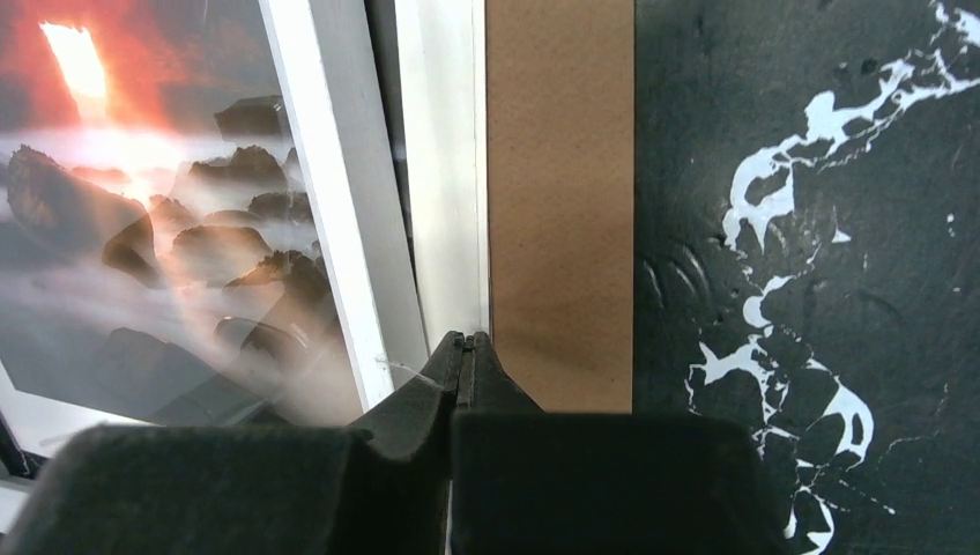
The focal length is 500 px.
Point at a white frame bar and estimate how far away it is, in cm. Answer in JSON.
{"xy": [423, 64], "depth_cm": 13.8}
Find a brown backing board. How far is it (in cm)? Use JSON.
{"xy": [559, 41], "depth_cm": 12.6}
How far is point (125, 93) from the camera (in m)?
0.172
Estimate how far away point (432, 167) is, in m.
0.149
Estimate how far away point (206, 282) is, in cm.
19.8
